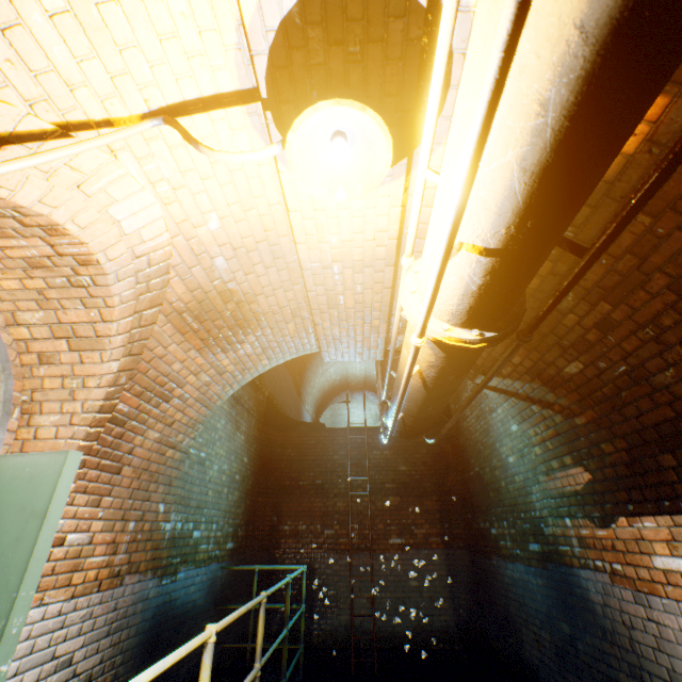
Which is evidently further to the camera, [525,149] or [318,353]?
[318,353]

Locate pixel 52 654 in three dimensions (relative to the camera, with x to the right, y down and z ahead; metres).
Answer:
(-2.14, 2.33, 2.54)

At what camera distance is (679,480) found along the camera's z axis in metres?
2.31

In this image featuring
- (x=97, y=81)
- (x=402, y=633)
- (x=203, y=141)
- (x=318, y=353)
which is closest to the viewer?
(x=97, y=81)

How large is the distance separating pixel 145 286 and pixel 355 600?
7475mm

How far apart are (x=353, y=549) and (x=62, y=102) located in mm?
8236

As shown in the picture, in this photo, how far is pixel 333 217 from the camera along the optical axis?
8.16ft

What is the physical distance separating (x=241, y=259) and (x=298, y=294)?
0.77 m

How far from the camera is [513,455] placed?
5000 millimetres

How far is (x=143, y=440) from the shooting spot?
335 centimetres

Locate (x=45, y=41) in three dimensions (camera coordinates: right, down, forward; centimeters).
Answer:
(-123, -125, 142)

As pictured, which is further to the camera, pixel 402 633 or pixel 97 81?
pixel 402 633

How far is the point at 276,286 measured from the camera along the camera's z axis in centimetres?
326

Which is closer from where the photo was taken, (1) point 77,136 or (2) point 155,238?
(1) point 77,136

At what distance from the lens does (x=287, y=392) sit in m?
11.3

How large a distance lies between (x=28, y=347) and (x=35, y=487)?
1280mm

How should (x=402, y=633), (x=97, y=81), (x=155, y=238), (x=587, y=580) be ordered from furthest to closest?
(x=402, y=633), (x=587, y=580), (x=155, y=238), (x=97, y=81)

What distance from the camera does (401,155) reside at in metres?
2.07

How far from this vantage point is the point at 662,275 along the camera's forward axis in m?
1.93

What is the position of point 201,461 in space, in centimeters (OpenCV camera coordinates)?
(-206, 179, 505)

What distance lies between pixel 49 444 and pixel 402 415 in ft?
8.70

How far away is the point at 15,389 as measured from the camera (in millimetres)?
2420

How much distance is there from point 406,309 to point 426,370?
0.55 metres
